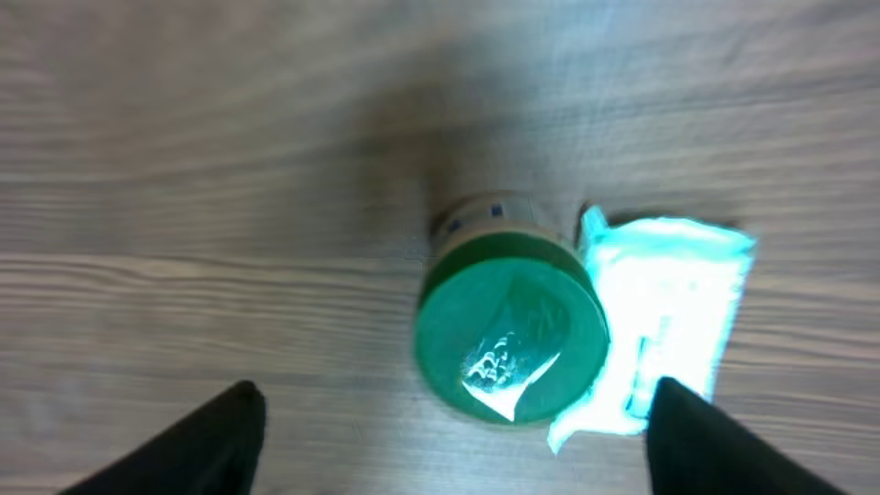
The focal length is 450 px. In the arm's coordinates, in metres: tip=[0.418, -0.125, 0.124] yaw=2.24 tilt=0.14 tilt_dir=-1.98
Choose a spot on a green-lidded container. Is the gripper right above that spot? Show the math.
Green-lidded container: at (512, 329)
Where the gripper would land: (449, 306)
Offset right in the picture ≈ 0.019 m
Offset up in the picture ≈ -0.006 m
Picture right, in the arm's axes = (cos(yaw), sin(yaw)) = (cos(2.24), sin(2.24)) = (-0.620, 0.784)
Picture up, in the arm's axes = (-sin(yaw), cos(yaw)) = (-0.784, -0.620)
Move = offset right · picture right + offset up · picture up = 0.019 · (-0.620, 0.784) + (-0.006) · (-0.784, -0.620) = (-0.007, 0.019) m
New position = tip + move = (0.418, -0.125) + (-0.007, 0.019) = (0.411, -0.106) m
Length of the move = √((-0.007)² + 0.019²) = 0.02025 m
Lined up (within 0.02 m)? 0.02025 ≥ 0.02, so no
